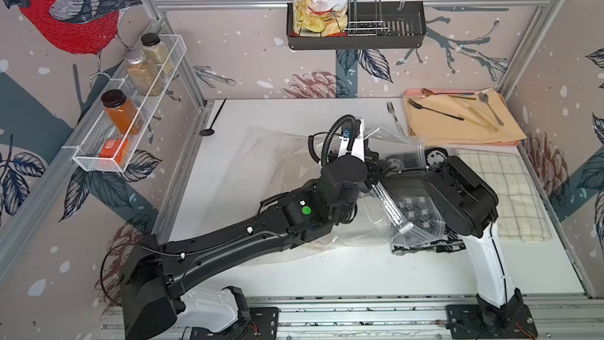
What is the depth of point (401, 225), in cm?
67.4
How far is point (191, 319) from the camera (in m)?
0.530
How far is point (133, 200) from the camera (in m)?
0.879
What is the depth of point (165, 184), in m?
1.043
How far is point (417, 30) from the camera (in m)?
0.954
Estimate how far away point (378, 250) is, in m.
0.864
